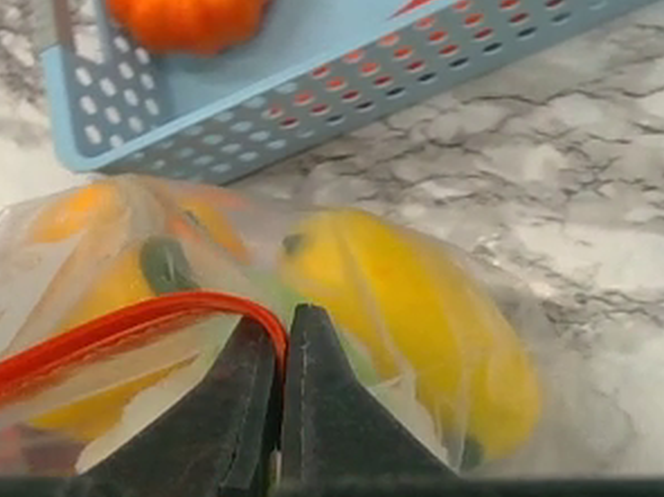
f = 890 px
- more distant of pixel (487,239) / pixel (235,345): Pixel (487,239)
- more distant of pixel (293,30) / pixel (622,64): Pixel (293,30)
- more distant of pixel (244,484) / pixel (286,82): Pixel (286,82)
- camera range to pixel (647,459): 33.0cm
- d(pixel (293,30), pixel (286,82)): 10.7cm
